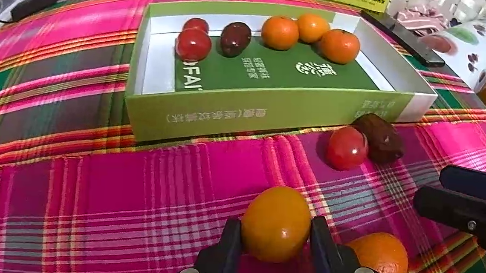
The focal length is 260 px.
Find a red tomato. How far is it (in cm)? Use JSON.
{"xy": [346, 148], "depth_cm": 15.9}
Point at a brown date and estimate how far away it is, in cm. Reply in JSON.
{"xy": [380, 136], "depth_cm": 17.3}
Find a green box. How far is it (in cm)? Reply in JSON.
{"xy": [276, 116], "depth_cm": 16.6}
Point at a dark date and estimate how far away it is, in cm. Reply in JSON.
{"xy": [235, 38], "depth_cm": 21.0}
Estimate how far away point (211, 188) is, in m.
0.143
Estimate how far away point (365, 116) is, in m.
0.186
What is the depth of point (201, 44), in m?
0.196
